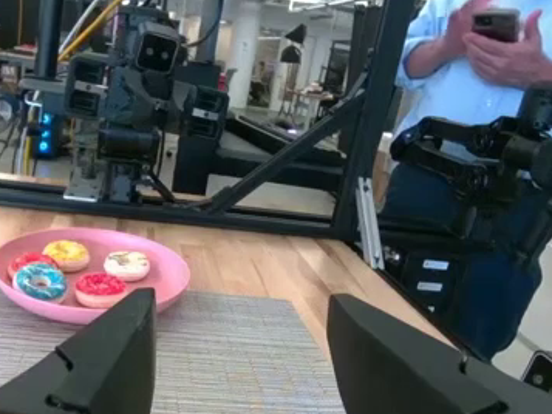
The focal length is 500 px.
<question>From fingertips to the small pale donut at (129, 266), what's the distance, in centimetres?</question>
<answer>44.0</answer>
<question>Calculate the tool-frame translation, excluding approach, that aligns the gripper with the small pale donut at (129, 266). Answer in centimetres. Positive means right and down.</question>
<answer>(-9.2, 16.9)</answer>
